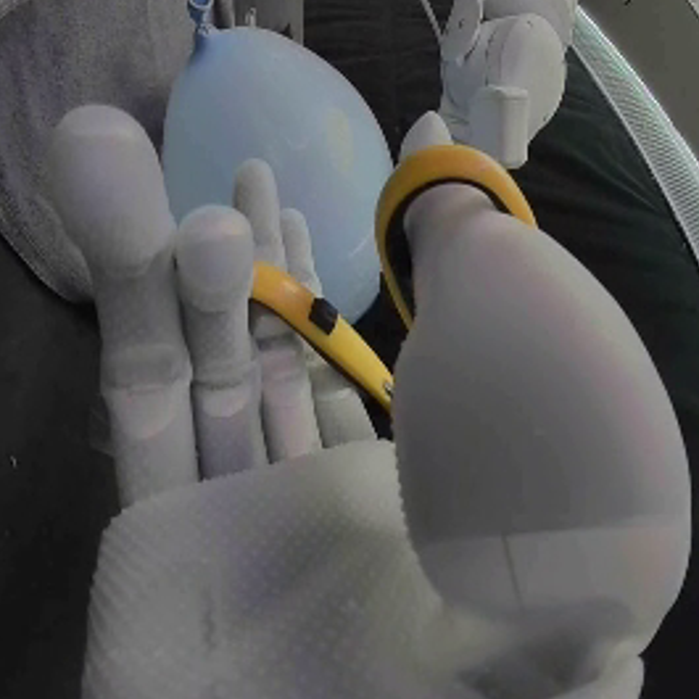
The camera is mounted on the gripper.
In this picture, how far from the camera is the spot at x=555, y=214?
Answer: 104.6 centimetres
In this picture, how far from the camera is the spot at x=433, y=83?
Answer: 124.6 centimetres
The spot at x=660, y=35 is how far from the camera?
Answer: 96.5 centimetres
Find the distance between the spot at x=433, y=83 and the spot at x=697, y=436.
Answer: 144.5 centimetres
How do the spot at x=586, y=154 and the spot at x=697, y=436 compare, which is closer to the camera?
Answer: The spot at x=697, y=436
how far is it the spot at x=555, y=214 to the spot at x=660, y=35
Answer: 110.0 centimetres
